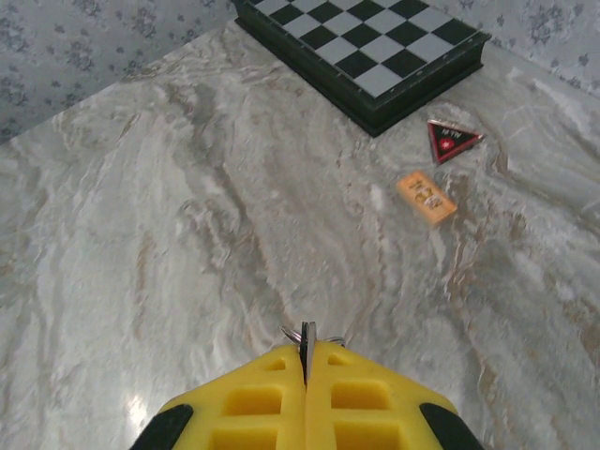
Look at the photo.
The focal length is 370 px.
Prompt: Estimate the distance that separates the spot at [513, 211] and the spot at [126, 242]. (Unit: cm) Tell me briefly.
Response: About 41.8 centimeters apart.

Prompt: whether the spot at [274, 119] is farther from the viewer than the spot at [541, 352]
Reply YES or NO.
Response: YES

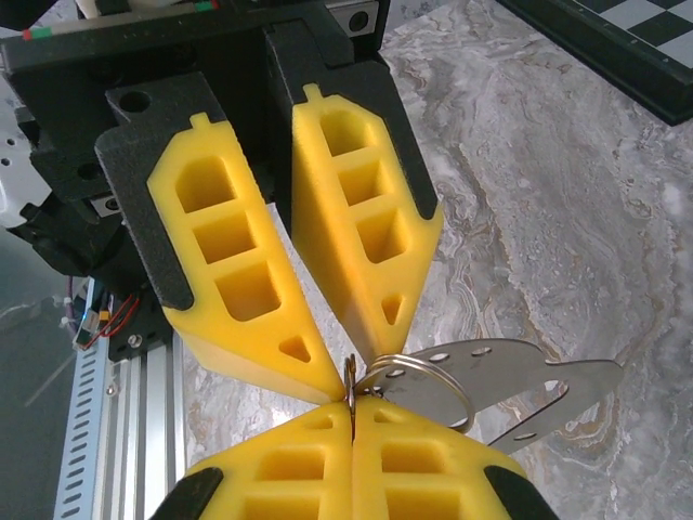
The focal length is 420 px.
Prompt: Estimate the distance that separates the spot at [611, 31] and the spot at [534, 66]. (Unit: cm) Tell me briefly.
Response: About 8.1 centimeters apart.

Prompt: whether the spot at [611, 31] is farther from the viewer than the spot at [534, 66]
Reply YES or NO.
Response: NO

